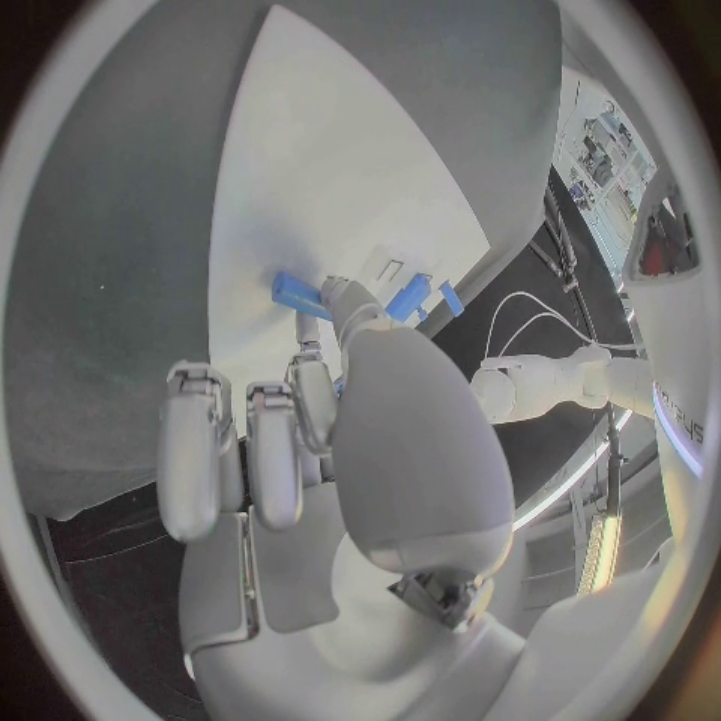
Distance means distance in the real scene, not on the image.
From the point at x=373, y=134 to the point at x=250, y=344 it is 0.135 metres.
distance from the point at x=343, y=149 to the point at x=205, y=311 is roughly 0.100 metres
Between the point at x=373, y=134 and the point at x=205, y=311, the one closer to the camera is the point at x=373, y=134.
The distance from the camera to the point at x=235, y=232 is 0.073 metres.
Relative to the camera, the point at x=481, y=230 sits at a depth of 0.217 metres.
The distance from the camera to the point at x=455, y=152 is 0.099 metres.
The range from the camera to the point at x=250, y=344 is 0.142 metres.
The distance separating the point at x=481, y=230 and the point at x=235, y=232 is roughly 0.282 metres.
